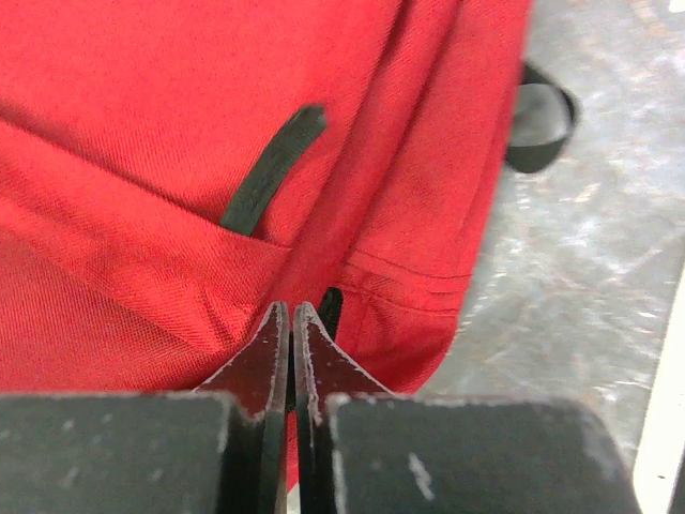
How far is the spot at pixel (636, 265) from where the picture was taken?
about 24.2 cm
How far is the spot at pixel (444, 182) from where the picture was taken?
about 21.0 cm
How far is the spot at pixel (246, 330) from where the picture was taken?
about 18.9 cm
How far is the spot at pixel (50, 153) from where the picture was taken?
about 17.2 cm
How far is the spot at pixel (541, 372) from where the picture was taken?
about 24.2 cm
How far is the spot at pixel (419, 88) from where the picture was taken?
about 20.0 cm
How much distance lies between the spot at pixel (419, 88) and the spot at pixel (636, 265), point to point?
about 14.2 cm
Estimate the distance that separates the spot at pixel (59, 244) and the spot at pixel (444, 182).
about 16.5 cm
